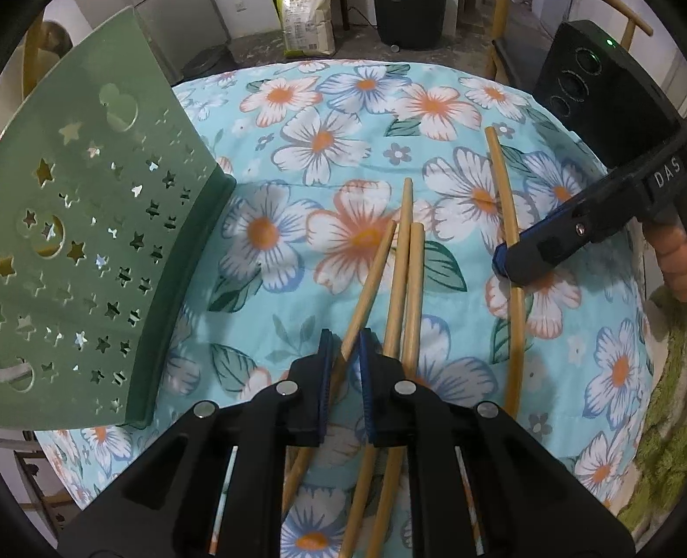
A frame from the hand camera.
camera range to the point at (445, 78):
17.5cm
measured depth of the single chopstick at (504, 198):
11.5cm
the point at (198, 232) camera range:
14.5cm
